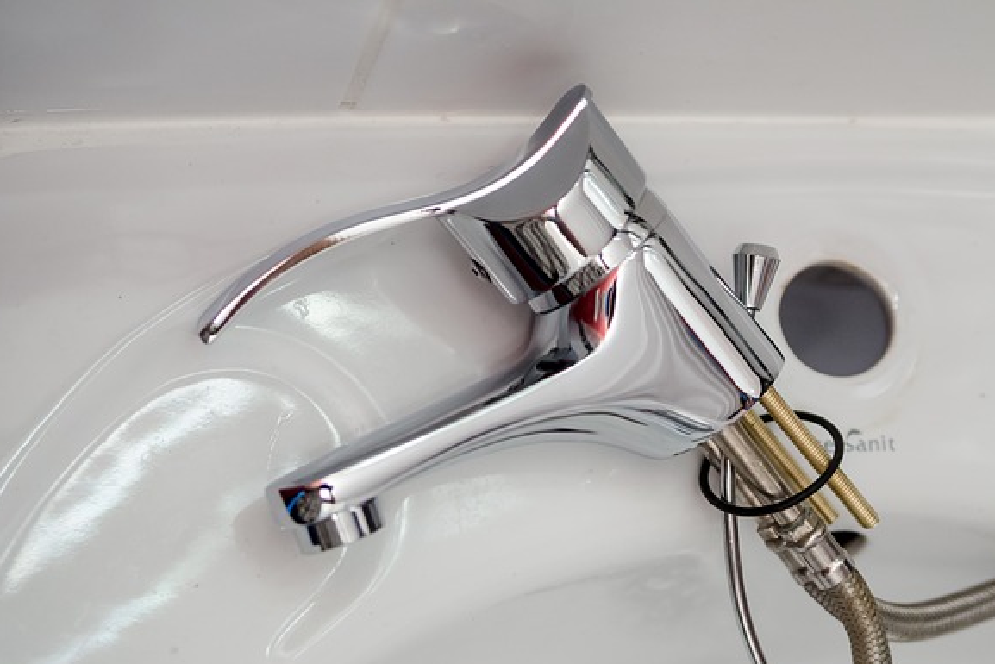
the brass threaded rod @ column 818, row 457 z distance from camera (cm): 48
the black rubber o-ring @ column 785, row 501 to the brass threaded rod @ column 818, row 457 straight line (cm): 2
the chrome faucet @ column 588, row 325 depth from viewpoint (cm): 45
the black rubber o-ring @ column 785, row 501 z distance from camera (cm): 48
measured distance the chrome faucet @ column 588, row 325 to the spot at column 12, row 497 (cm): 17
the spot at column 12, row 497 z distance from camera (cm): 44
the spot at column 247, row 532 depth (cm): 45
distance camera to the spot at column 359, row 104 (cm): 48
